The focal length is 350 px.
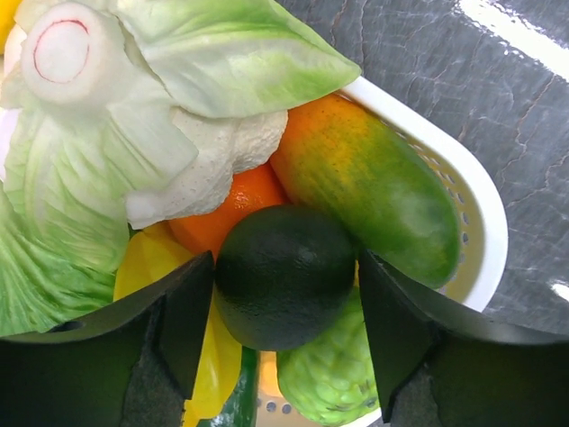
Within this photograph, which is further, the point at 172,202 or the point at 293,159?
the point at 293,159

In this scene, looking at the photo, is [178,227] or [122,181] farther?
[178,227]

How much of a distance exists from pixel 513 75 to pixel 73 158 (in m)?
0.247

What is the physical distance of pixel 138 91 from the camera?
0.369 feet

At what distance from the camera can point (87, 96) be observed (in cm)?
10.9

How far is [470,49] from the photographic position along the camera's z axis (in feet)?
0.717

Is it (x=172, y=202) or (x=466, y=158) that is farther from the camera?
(x=466, y=158)

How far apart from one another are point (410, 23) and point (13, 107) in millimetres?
217

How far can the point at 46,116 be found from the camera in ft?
0.387

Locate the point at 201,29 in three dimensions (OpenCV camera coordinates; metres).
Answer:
(-0.027, -0.059, 0.112)

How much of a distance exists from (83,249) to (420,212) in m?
0.141

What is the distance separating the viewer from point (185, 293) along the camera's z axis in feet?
0.351

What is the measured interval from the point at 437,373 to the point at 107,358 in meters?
0.063

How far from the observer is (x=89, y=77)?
107 millimetres

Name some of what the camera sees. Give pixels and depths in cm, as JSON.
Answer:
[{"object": "dark green round fruit", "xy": [284, 271], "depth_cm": 13.3}]

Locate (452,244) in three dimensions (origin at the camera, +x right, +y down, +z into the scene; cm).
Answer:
(7.6, 1.4, 15.9)

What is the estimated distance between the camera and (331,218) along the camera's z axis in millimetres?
155

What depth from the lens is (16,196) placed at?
0.131 m
